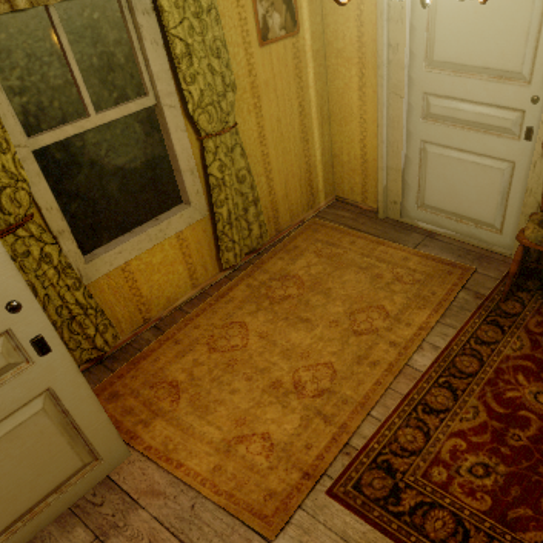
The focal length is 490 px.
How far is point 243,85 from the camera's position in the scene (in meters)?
3.79

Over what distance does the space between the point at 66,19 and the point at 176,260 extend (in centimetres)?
156

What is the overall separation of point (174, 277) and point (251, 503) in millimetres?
1885

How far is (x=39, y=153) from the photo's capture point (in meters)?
3.05

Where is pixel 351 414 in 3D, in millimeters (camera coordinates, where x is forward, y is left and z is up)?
(2869, -489, -874)

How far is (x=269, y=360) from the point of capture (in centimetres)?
335

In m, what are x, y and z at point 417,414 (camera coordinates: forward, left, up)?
(2.79, -0.88, -0.87)

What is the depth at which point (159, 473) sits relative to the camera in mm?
2793

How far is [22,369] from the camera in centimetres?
228

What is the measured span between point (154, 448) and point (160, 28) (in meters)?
2.47

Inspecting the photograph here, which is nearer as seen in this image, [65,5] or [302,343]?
[65,5]

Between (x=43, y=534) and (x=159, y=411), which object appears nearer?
(x=43, y=534)

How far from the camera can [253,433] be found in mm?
2885

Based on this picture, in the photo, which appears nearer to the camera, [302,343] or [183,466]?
[183,466]

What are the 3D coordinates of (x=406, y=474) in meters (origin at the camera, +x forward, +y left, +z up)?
(2.49, -0.73, -1.11)

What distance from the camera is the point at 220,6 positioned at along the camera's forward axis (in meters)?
3.47

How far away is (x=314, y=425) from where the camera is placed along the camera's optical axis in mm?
2853

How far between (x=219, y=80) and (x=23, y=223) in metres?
1.51

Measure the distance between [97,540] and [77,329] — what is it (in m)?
1.30

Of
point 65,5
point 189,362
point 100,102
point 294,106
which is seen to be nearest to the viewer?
point 65,5

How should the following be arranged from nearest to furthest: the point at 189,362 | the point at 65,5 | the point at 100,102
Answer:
1. the point at 65,5
2. the point at 100,102
3. the point at 189,362

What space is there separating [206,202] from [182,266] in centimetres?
52

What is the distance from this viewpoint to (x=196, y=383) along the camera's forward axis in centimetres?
329
